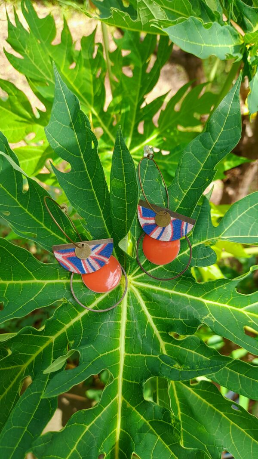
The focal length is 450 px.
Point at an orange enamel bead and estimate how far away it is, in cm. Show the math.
Position in the image: (104, 276)
Endpoints: (88, 288), (120, 266)
Size in pixels = √((120 - 88)² + (288 - 266)²) = 39 px
Physical size ≈ 2.3 cm
Distance from the camera = focal length × physical size / size in pixels = 450 × 2.3 / 39 = 26.5 cm
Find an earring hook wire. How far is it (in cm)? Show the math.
Position in the image: (151, 158)
Endpoints: (145, 146), (159, 214)
Size in pixels = √((159 - 145)² + (214 - 146)²) = 69 px
Physical size ≈ 4.2 cm
Distance from the camera = focal length × physical size / size in pixels = 450 × 4.2 / 69 = 27.4 cm
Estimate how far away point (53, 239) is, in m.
0.263
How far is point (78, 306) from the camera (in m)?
0.272
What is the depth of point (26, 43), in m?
0.356
